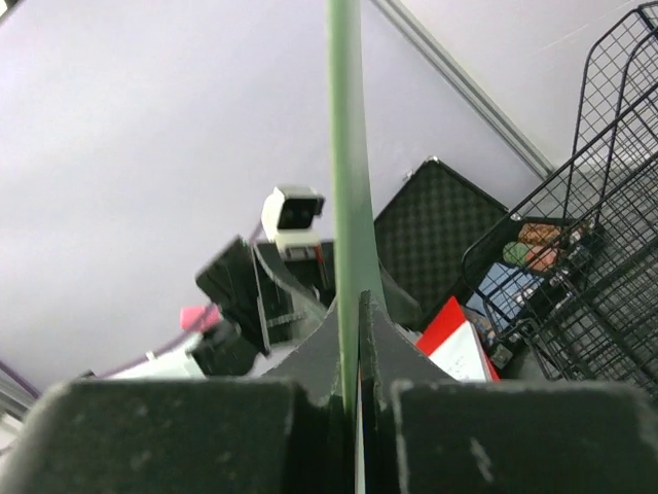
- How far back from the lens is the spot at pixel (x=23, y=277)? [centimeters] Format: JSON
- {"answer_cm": 84.4}
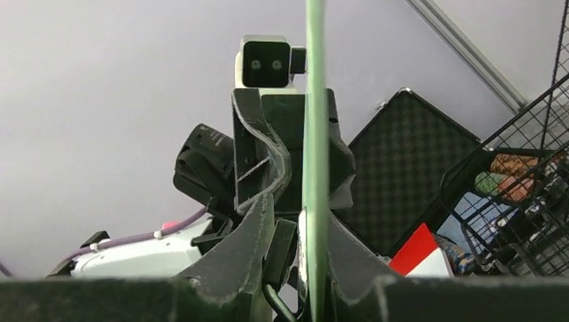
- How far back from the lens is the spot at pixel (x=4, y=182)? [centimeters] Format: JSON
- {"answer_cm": 84.2}
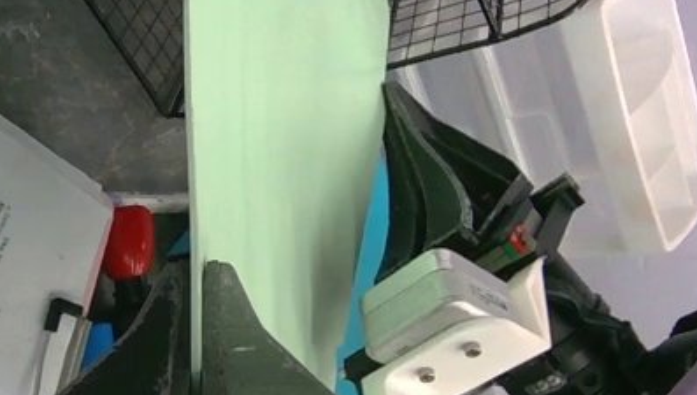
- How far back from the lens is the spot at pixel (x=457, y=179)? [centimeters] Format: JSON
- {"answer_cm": 34.5}
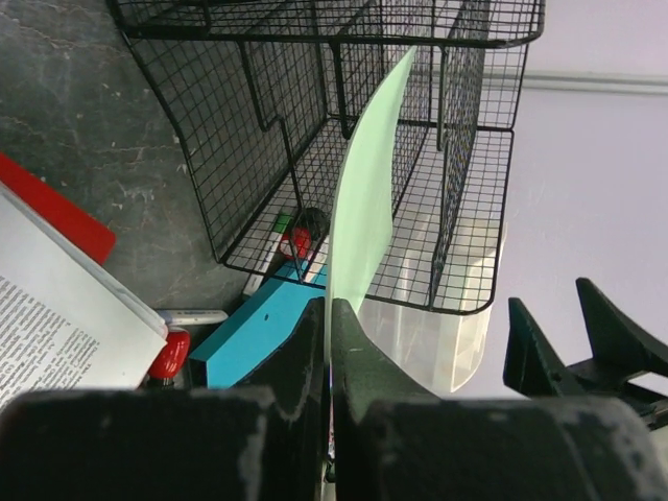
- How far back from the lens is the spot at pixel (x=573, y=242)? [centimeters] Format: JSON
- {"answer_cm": 85.1}
